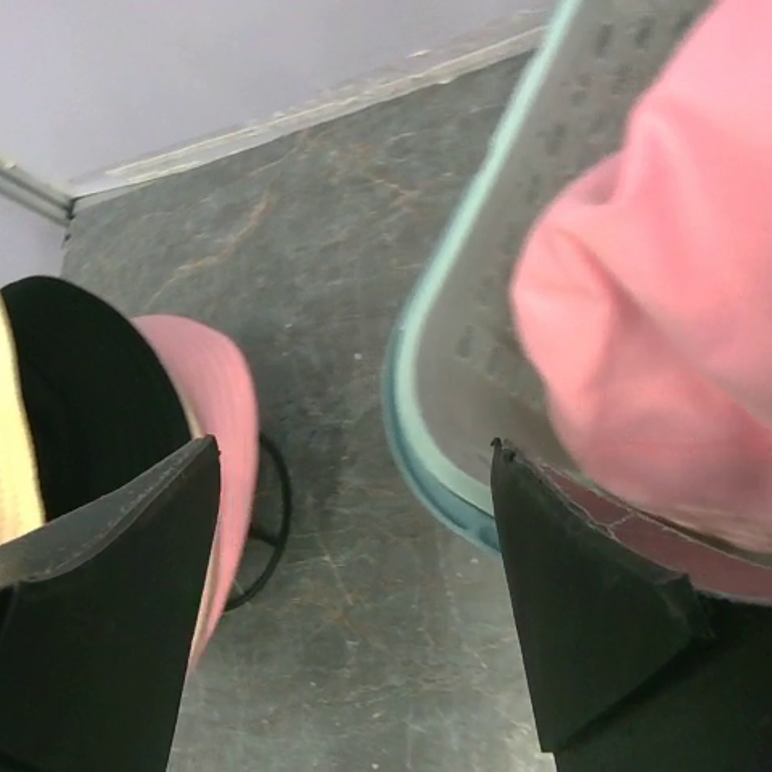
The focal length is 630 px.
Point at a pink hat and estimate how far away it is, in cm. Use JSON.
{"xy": [695, 282], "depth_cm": 15.4}
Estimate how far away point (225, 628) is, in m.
0.46
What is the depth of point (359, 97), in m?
0.52
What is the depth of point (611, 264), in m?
0.17
